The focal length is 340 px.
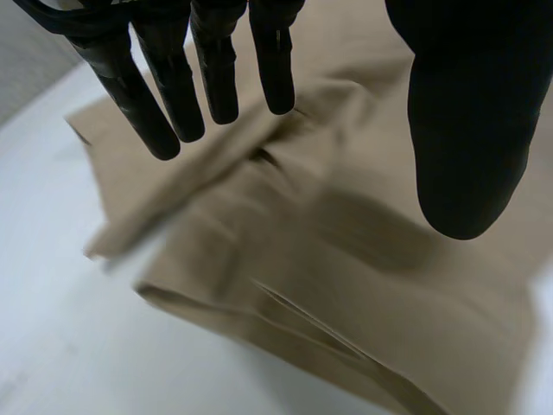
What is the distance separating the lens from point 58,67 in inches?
25.05

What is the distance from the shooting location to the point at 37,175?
44.3cm

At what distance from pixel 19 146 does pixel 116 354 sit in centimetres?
46.0

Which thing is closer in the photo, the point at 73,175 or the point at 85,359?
the point at 85,359

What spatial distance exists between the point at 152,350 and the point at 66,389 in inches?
2.65

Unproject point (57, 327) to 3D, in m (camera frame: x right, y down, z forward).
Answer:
(-0.177, 0.094, 0.271)

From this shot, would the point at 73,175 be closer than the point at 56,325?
No

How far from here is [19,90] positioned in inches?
23.96

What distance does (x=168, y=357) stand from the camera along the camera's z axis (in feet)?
0.790

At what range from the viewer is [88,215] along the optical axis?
1.138 ft

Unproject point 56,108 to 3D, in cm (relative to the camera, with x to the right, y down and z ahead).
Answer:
(-39.4, -18.2, 60.0)

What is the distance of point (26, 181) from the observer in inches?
17.38

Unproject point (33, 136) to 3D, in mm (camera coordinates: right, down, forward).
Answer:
(-396, -121, 545)

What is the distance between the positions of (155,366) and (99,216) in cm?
17.3

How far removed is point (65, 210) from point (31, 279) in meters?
0.085

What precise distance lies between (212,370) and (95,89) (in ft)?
1.866

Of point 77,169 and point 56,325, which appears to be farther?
point 77,169

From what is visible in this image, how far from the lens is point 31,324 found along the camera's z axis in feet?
0.911

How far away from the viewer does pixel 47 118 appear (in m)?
0.580

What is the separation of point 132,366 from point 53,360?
6.7 cm

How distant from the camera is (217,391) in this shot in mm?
226
